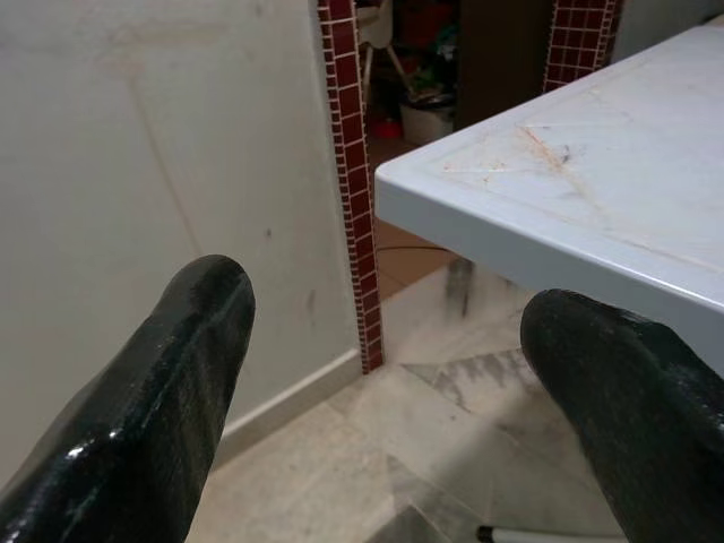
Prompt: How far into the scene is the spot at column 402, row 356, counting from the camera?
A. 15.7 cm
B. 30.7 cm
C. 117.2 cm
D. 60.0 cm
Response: C

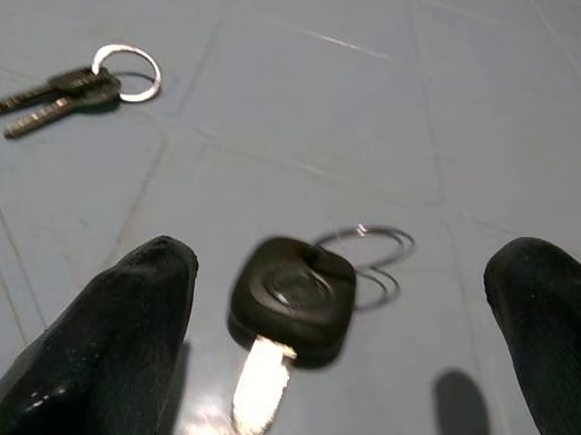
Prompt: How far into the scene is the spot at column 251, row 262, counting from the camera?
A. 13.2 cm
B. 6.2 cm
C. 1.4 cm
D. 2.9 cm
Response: A

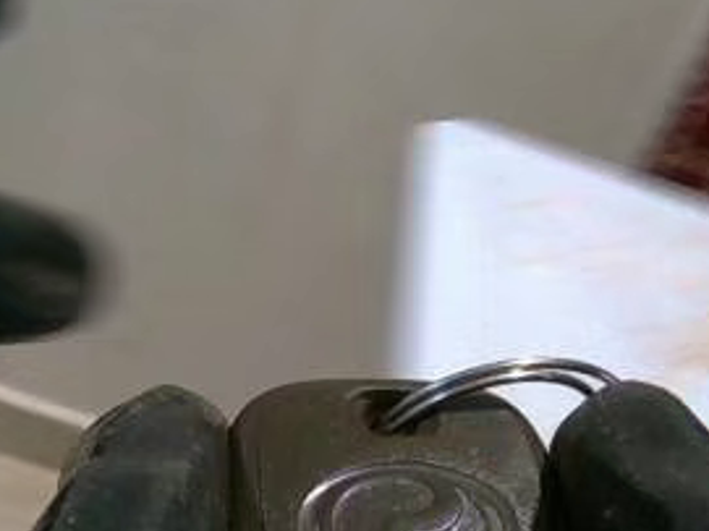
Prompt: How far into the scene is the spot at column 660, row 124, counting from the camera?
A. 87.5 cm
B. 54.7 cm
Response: A

